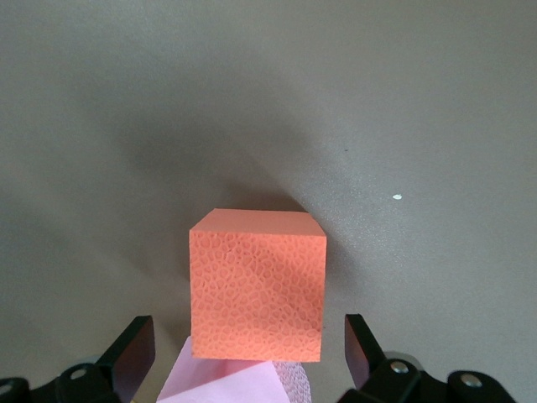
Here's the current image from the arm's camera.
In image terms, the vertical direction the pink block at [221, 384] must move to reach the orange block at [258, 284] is up.
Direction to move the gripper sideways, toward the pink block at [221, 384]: left.
